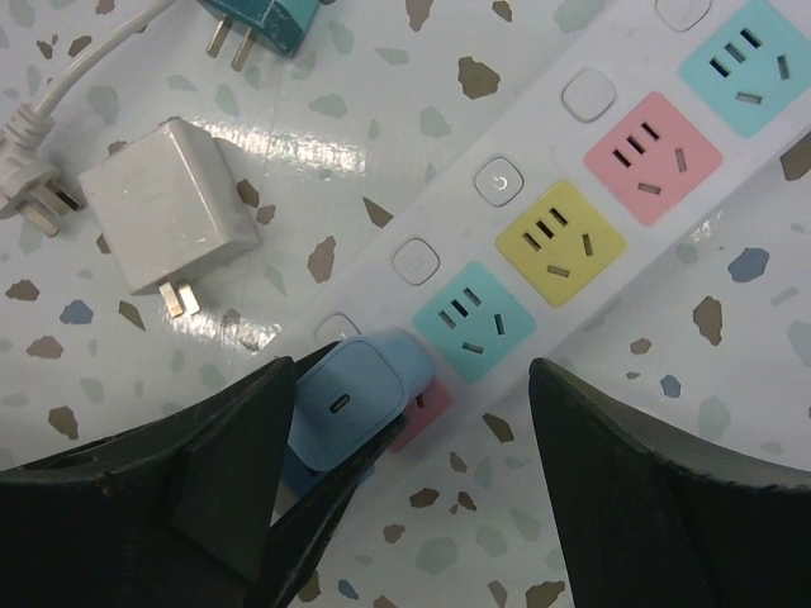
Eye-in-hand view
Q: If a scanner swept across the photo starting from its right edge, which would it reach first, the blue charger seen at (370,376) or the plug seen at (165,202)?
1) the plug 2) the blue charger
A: 2) the blue charger
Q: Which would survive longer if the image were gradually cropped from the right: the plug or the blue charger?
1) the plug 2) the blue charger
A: 1) the plug
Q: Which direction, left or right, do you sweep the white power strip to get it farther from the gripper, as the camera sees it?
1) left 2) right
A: 2) right
